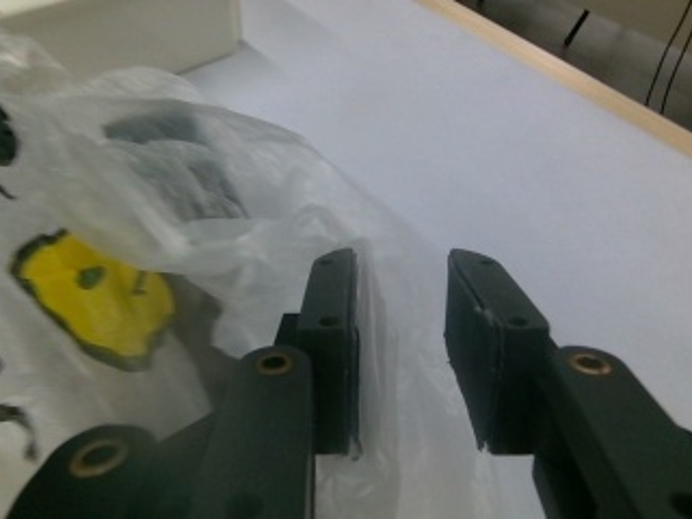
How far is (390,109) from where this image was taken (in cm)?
35.7

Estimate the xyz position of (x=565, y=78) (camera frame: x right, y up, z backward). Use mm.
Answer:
(192, 158, -402)

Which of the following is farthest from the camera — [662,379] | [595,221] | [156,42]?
[156,42]

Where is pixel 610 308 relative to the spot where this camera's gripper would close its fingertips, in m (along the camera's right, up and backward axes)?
(0.133, -0.020, -0.140)

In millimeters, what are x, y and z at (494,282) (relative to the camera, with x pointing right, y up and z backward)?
(28, -4, -88)

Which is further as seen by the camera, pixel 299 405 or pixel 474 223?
pixel 474 223

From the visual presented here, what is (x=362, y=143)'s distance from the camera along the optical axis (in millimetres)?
334

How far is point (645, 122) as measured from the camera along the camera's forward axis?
1.206 ft

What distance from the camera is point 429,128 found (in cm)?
34.4

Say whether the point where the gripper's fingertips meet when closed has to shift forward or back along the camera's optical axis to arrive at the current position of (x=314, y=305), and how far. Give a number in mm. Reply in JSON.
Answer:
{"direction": "back", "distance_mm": 30}

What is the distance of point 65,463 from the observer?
2.18 inches

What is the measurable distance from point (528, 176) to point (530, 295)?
9.7 cm

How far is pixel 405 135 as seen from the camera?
0.340 metres

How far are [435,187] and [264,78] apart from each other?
17.6cm

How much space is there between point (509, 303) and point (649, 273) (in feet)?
0.776

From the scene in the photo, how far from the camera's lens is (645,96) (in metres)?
1.421

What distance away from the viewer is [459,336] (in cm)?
9.3

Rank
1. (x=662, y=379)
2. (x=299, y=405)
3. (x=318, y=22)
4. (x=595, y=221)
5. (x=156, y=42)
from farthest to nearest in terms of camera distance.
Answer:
(x=318, y=22)
(x=156, y=42)
(x=595, y=221)
(x=662, y=379)
(x=299, y=405)

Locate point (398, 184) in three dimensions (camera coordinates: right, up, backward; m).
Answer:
(0.035, 0.049, -0.309)

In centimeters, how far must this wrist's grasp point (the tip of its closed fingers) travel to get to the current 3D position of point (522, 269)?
18.1

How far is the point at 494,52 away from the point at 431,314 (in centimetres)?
27.2

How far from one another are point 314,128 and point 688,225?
0.257 meters

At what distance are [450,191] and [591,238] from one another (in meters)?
0.091

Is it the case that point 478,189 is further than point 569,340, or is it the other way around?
point 478,189

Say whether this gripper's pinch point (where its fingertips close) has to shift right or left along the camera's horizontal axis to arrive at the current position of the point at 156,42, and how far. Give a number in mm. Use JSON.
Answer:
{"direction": "left", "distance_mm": 153}

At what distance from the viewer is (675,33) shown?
1.162 metres

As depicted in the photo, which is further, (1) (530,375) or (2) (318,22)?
(2) (318,22)
